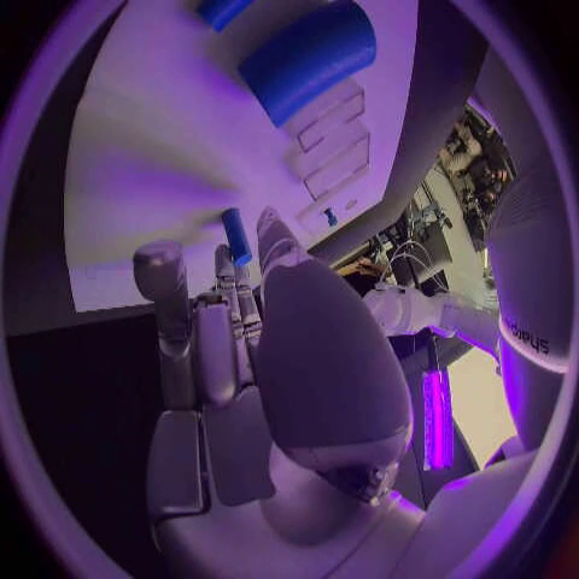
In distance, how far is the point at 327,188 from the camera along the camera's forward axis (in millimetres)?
150

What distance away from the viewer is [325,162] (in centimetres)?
11.8

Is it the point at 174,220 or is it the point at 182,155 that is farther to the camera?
the point at 174,220

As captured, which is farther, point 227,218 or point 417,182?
point 417,182

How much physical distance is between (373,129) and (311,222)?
133 mm

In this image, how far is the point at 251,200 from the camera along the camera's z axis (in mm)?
141

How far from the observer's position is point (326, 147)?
106 millimetres

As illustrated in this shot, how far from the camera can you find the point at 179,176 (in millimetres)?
82

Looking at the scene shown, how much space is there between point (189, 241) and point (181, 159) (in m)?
0.079

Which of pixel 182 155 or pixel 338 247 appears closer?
pixel 182 155

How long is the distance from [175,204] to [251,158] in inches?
2.47

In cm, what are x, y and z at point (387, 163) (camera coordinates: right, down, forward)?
(14.3, -14.1, 17.3)

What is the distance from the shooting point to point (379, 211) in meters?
0.360

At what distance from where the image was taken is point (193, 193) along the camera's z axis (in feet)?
0.329

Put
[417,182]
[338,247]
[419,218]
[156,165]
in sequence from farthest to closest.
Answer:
[419,218]
[338,247]
[417,182]
[156,165]

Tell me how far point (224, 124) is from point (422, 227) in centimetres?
171.2

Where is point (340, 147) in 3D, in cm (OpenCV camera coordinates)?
(4.5, -9.3, 10.9)

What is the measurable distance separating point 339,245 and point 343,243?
0.013 meters

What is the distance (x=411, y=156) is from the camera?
181mm

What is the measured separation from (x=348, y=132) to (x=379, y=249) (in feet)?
4.937

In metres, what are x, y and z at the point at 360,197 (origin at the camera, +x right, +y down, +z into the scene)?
(0.119, -0.118, 0.227)

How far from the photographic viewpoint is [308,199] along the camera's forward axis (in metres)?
0.184

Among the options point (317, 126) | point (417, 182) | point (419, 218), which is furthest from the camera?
point (419, 218)
